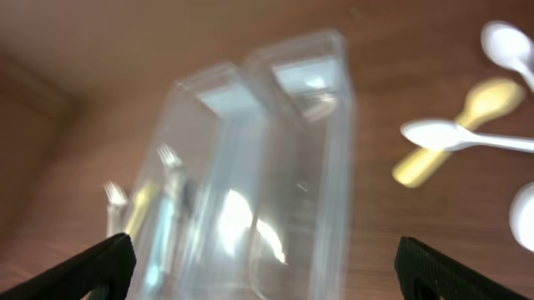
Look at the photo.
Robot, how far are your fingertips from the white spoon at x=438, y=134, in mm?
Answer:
281 millimetres
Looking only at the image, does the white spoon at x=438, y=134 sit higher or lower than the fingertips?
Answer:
higher
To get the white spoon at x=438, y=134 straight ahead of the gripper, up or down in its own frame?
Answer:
down
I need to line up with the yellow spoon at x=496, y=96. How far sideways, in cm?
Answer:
24.5 centimetres to the right
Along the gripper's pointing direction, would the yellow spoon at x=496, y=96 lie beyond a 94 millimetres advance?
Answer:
yep
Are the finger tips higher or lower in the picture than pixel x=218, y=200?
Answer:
lower
